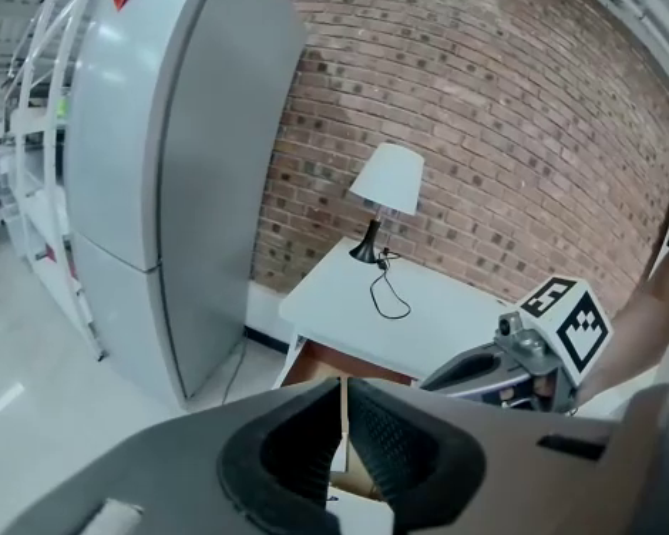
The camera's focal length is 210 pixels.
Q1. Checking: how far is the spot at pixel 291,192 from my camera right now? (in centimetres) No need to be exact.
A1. 91

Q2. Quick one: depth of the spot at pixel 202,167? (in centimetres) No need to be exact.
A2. 49

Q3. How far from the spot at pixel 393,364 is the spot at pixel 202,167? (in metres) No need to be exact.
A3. 0.64

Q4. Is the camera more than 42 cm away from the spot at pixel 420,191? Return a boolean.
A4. True

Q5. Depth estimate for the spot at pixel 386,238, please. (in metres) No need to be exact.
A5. 0.89

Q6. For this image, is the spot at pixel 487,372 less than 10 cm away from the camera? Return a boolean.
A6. False

